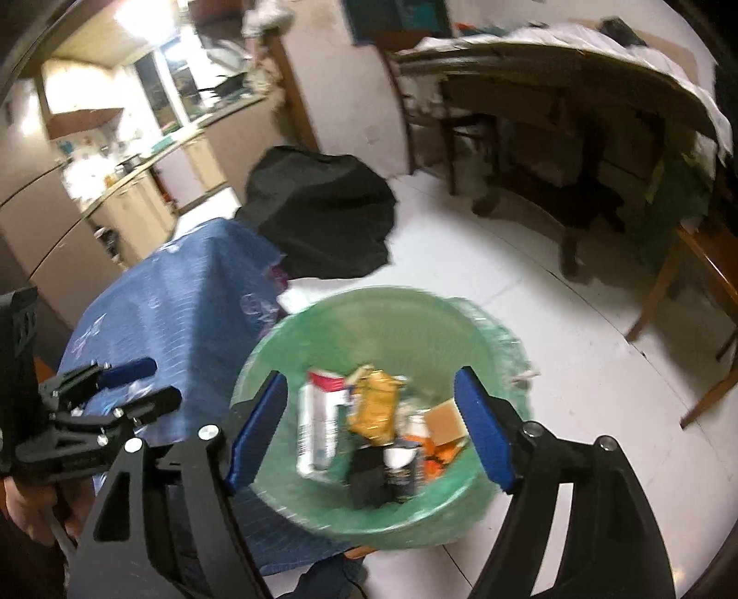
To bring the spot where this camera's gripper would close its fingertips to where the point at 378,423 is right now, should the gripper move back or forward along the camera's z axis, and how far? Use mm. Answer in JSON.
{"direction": "forward", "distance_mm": 141}

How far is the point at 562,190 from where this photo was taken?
83.4 centimetres

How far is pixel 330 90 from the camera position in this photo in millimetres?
1165

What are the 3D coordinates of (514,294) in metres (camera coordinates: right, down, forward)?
(0.467, -0.034, 0.848)

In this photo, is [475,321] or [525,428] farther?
[475,321]

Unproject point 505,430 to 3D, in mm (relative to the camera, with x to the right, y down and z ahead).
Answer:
(41, 39, 75)

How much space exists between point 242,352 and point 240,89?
2275mm

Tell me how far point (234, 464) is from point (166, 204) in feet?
10.918

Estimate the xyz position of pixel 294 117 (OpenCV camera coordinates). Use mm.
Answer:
(-436, -1051, 1296)

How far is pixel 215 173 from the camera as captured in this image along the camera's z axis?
102.60 inches

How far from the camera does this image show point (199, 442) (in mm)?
67

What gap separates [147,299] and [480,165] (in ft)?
5.967

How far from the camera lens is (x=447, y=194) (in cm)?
138.2

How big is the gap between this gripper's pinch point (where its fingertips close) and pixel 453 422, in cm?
16.0

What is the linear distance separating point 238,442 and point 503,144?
1728 mm

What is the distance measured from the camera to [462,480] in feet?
0.516

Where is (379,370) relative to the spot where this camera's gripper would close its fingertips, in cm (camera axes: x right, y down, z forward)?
(0.9, 5.1, 24.1)

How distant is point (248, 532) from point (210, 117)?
6.043 ft

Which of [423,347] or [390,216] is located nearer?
[423,347]

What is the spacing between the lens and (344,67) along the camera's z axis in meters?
1.102

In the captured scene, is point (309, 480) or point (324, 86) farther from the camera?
point (324, 86)

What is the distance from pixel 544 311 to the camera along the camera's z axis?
76.9cm

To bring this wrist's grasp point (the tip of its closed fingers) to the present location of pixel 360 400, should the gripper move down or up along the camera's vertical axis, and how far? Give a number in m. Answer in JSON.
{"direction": "down", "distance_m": 0.067}

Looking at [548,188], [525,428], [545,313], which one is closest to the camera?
[525,428]

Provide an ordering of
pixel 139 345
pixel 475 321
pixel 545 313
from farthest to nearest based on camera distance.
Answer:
pixel 545 313 > pixel 139 345 > pixel 475 321

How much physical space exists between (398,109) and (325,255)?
3.476ft

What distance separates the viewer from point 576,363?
24.55 inches
